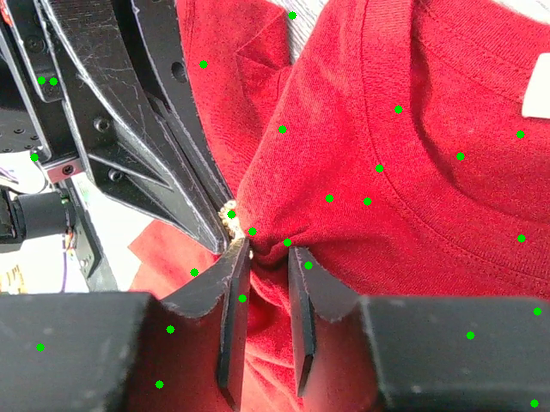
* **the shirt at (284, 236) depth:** 14 centimetres
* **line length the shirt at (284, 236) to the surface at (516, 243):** 9 centimetres
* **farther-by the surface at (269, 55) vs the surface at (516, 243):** 7 centimetres
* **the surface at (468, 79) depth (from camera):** 13 centimetres
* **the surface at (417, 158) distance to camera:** 14 centimetres
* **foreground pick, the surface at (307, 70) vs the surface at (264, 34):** the surface at (307, 70)
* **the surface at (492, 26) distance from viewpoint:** 12 centimetres
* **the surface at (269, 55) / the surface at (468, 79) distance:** 11 centimetres
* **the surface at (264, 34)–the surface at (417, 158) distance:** 12 centimetres
